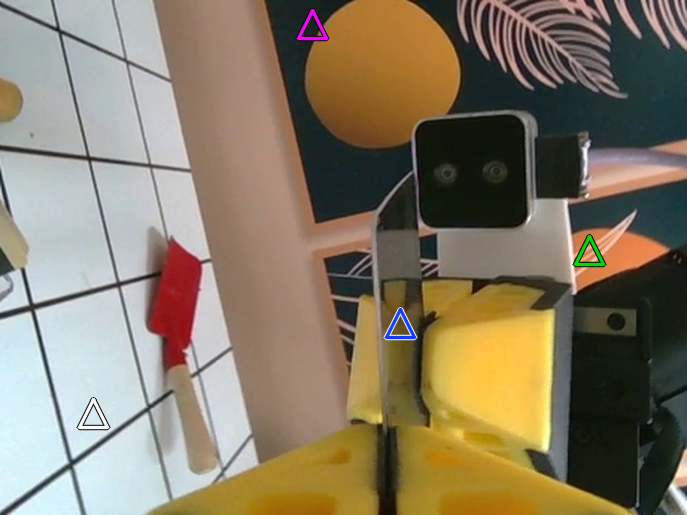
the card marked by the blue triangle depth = 0.116 meters
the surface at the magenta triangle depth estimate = 0.688 meters
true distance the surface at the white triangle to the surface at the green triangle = 0.522 meters
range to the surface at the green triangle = 0.653 meters
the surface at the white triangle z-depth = 0.408 meters
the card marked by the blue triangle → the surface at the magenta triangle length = 0.642 meters
